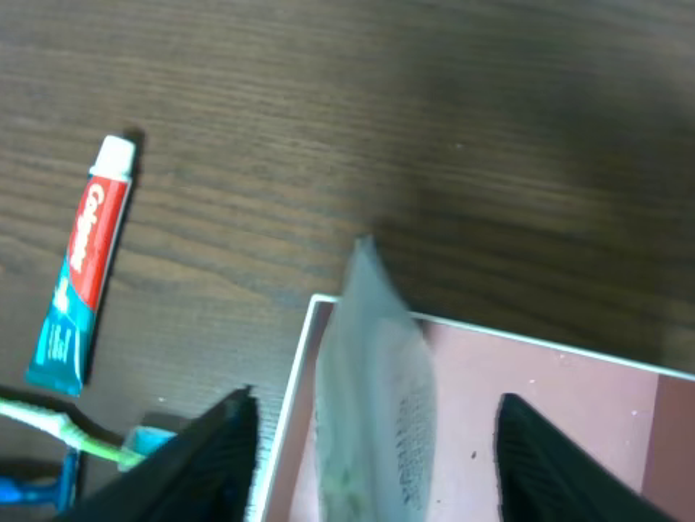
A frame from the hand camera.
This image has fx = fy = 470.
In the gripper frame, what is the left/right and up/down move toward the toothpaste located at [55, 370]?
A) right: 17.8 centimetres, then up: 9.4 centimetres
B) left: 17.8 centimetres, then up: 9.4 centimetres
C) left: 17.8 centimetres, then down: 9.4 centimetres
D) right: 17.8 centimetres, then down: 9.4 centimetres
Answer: C
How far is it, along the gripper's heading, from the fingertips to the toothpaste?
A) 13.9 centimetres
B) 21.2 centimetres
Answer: A
